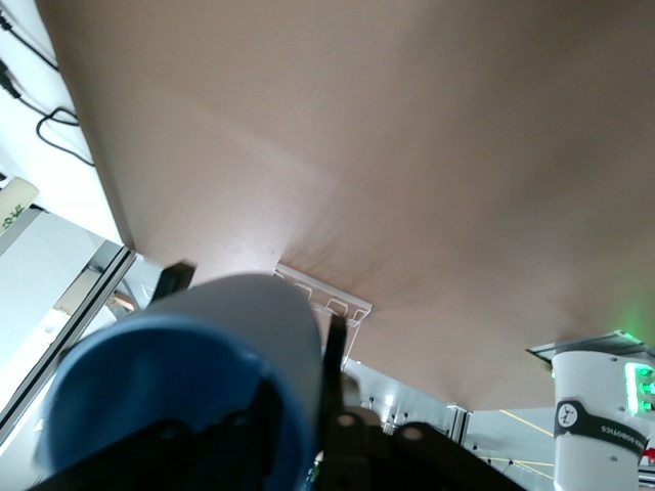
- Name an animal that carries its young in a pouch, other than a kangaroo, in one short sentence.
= A wombat carries its young in a pouch.
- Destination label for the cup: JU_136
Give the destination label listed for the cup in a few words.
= JU_136
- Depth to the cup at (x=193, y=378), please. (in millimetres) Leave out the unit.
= 188
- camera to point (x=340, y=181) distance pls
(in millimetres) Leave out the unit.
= 554
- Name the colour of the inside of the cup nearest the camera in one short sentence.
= The inside of the cup is blue.
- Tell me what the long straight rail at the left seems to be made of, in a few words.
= Grey metal
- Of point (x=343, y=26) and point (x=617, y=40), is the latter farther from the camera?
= no
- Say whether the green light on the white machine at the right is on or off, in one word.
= On
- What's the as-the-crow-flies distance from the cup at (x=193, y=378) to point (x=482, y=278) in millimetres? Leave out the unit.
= 532
